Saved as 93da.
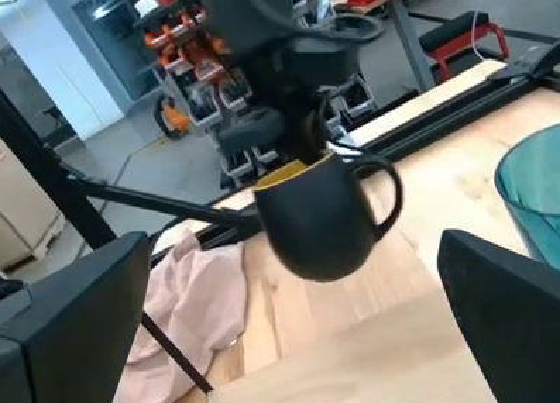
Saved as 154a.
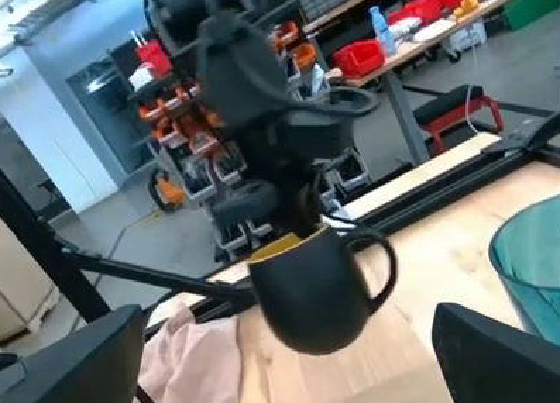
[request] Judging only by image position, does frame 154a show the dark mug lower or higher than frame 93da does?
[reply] lower
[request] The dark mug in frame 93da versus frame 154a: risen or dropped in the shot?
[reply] risen
